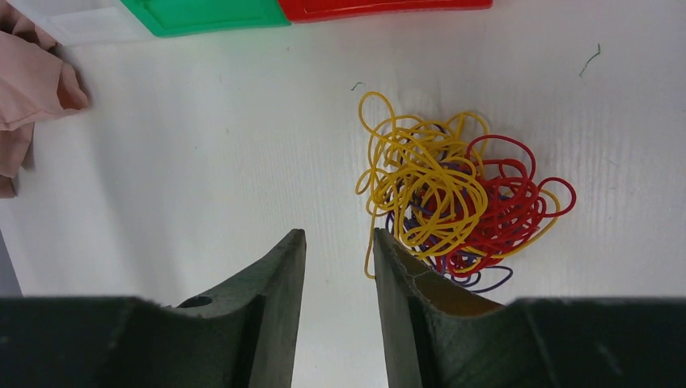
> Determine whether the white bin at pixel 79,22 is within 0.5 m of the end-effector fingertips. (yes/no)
Yes.
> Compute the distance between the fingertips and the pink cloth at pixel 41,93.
Approximately 0.360 m.
